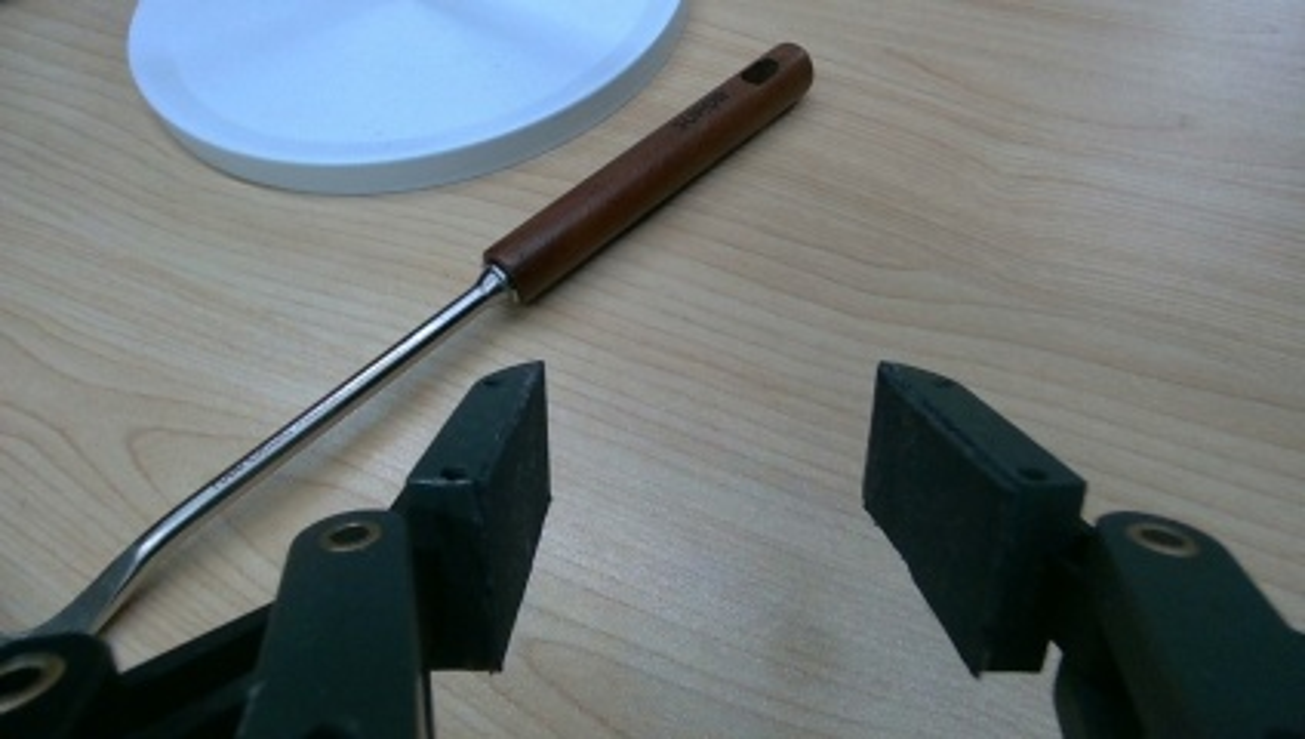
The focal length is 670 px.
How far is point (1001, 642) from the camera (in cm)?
7.4
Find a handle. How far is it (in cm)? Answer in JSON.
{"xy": [549, 244], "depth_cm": 17.6}
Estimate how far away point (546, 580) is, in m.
0.145
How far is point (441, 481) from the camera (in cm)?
6.8
